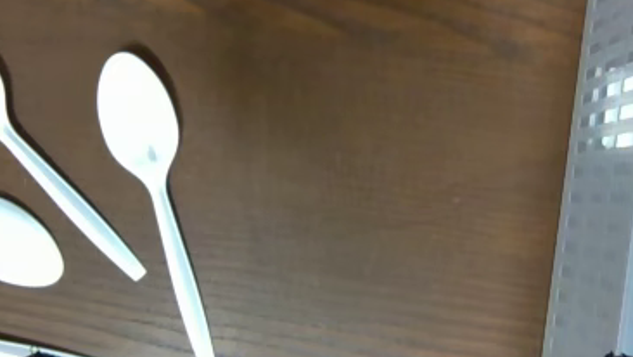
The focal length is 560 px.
the surface at (611, 44) camera range = 11.0 inches
the surface at (75, 19) camera range = 11.6 inches
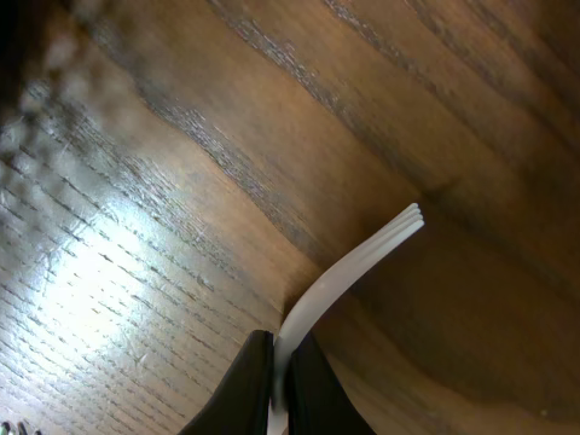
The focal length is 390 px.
the surface at (63, 108) camera range = 3.7 inches
the surface at (213, 260) camera range = 4.1 inches
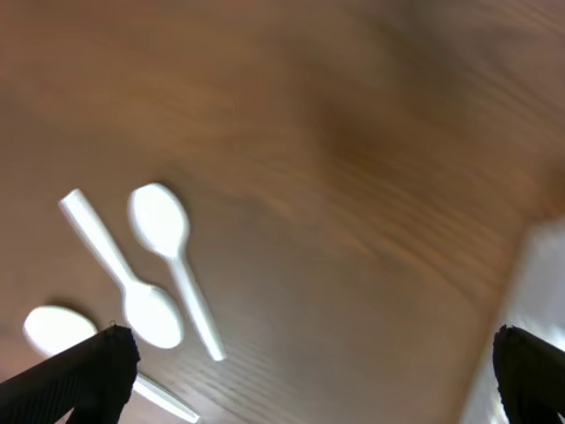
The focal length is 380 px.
the surface at (563, 335) camera range = 13.3 inches
the surface at (476, 45) camera range = 14.8 inches
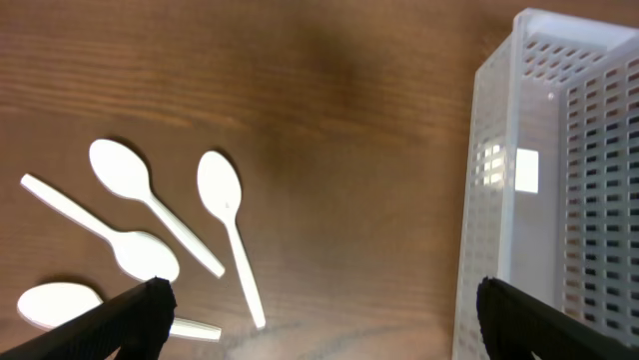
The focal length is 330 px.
the surface at (314, 228) camera range = 12.5 inches
the surface at (241, 156) camera range = 12.7 inches
